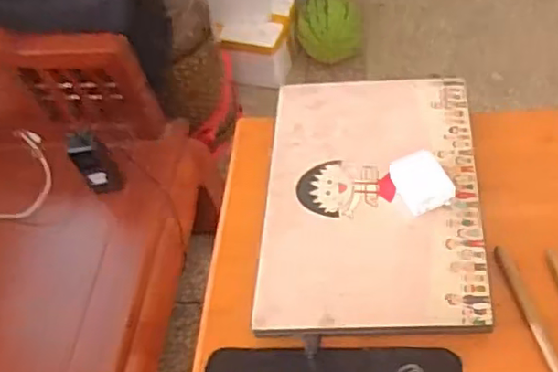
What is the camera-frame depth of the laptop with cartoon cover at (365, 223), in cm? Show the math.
Opposite edges: (372, 81), (372, 333)
Actual span across the view: about 28.0 cm
Span in the image = 333 - 81 = 252 px
Focal length: about 600 px
Distance from the camera = focal length * actual span / span in the image = 600 * 28.0 / 252 = 66.7 cm
